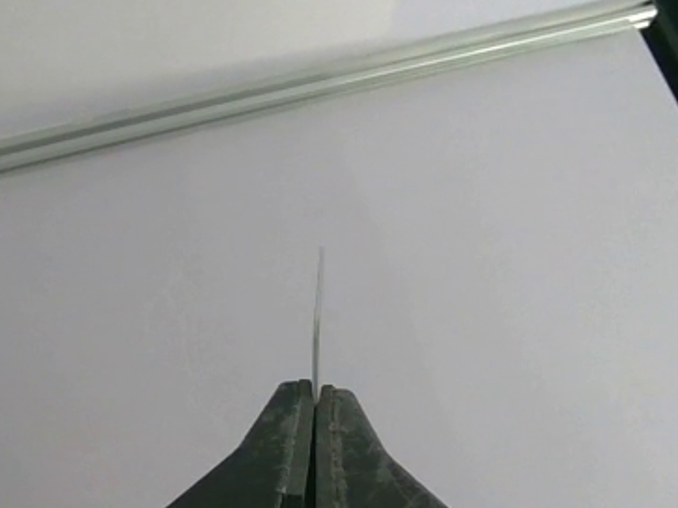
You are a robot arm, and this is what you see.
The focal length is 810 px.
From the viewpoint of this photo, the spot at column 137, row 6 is seventy-six centimetres away.
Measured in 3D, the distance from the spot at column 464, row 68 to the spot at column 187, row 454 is fifty-five centimetres.
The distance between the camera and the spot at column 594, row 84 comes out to ninety-nine centimetres.
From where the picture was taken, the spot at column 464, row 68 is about ninety-eight centimetres away.
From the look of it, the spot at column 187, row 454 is seventy-seven centimetres from the camera.
